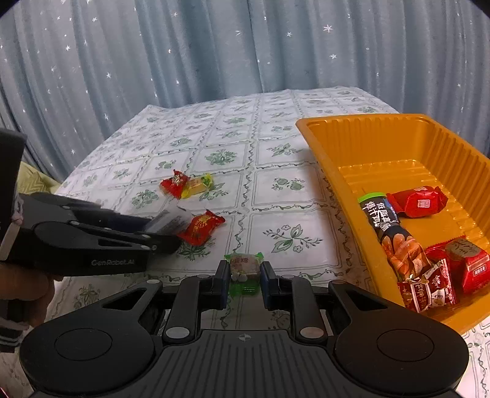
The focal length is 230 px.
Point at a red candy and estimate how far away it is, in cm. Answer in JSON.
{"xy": [172, 185], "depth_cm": 29.1}
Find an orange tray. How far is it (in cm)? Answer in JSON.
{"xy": [364, 154], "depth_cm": 27.4}
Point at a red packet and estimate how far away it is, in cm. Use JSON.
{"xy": [424, 200], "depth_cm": 17.5}
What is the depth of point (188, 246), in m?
0.23
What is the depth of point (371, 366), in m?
0.04
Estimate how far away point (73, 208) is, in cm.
17.2
